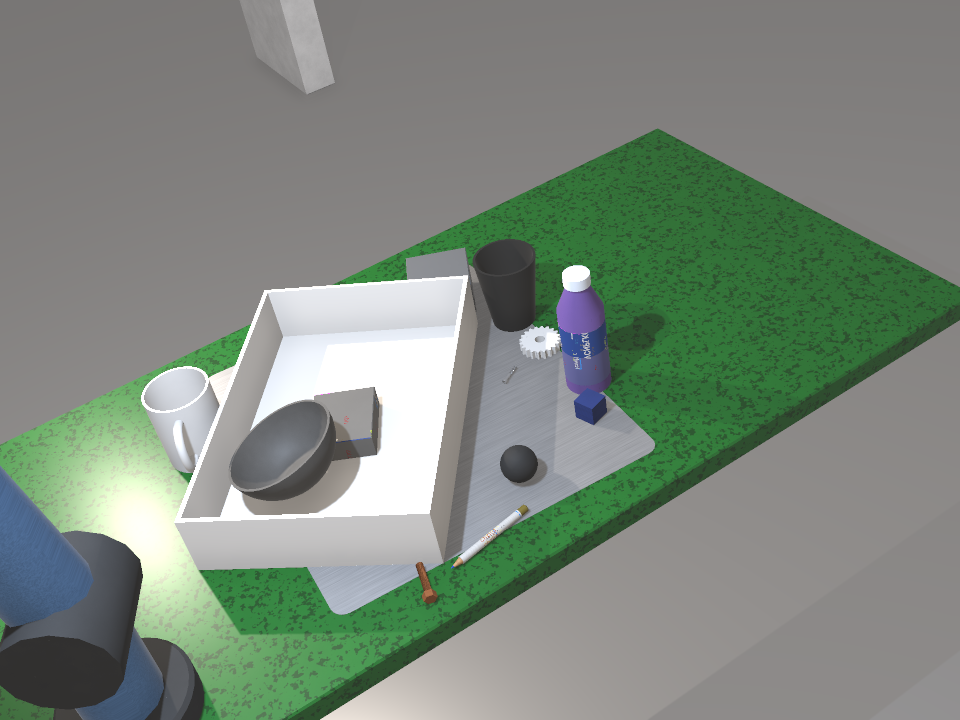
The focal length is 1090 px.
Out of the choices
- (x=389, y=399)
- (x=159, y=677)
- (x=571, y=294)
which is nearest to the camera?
(x=159, y=677)

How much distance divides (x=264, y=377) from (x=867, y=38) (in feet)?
8.707

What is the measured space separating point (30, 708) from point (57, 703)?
166mm

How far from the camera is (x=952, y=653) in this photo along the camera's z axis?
173.3cm

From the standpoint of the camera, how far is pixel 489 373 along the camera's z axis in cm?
129.9

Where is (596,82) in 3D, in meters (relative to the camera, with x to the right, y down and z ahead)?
(0.361, -0.859, 3.385)

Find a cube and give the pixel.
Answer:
(590,406)

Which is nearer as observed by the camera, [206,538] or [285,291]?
[206,538]

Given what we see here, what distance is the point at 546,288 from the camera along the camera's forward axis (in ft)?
4.621

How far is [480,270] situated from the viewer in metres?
1.298

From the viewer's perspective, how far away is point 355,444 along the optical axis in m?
1.206

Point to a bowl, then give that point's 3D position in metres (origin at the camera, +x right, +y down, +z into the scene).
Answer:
(285,452), at (-0.215, 0.102, 1.208)

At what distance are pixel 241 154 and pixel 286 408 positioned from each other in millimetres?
2353

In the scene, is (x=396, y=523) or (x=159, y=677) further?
(x=396, y=523)

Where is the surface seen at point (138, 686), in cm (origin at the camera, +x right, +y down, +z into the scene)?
(-29.6, 28.3, 94.7)

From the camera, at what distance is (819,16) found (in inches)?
137.40

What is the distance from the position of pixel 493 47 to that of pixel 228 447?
2749 mm

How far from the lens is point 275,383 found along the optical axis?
1342mm

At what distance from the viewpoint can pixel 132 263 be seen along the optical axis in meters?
3.003
